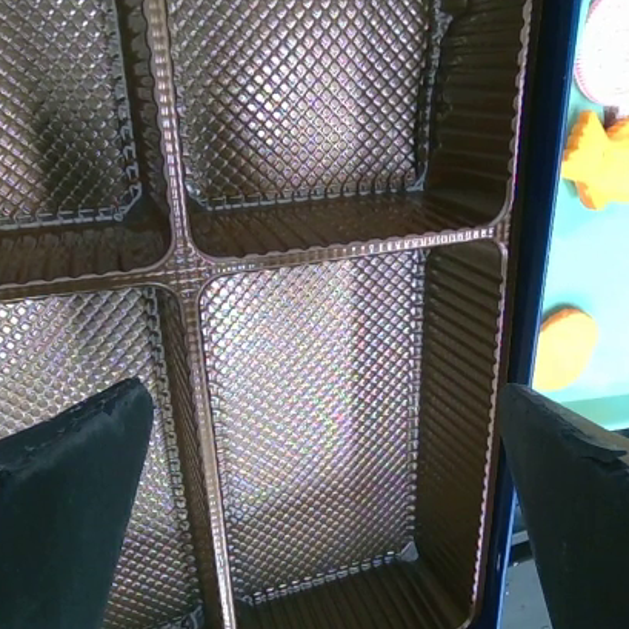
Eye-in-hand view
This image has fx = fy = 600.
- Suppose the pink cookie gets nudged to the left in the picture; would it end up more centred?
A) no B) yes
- B
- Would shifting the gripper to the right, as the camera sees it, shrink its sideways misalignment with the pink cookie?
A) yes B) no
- A
